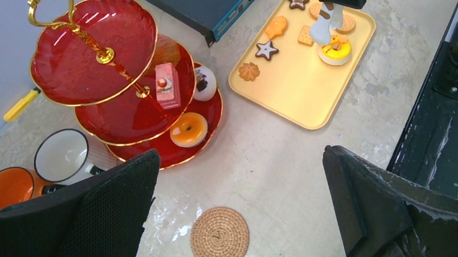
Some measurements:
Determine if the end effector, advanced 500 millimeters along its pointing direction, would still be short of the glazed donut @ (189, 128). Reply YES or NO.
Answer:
NO
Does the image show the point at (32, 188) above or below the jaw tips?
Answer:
below
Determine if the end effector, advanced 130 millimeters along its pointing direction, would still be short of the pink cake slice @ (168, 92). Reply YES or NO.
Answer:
YES
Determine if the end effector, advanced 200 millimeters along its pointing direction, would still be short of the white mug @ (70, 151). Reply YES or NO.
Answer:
NO
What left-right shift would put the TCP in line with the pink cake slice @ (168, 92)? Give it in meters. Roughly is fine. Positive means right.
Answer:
-0.13
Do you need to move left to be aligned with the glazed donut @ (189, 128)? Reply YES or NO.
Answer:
YES
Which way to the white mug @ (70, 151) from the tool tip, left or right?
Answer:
left
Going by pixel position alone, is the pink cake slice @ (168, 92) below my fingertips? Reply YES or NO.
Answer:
NO
